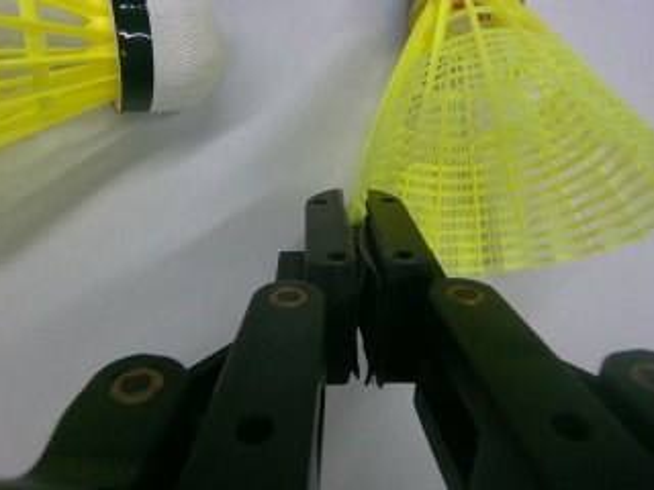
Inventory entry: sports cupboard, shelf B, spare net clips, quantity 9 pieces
The point at (191,164) nearer to the lens than the point at (303,323)? Return a boolean. -> False
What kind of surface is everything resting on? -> A plain, whitish surface.
What's the depth to the point at (125,25)? -> 8.0 cm
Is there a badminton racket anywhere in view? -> No, there isn't one.
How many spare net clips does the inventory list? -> The inventory lists 9 pieces.
For my depth test, please say which of the point at (432,354) and the pinched shuttlecock at (520,174) is the farther object. -> The pinched shuttlecock at (520,174)
What's the z-distance of the point at (80,284) from the camera? -> 10.2 cm
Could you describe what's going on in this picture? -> A black two-fingered gripper reaches in from the bottom, with its closed tips at the edge of a bright yellow shuttlecock's mesh skirt. Another yellow shuttlecock, with a rounded white tip and a dark band, lies at the upper left. Both are on a plain, pale background.
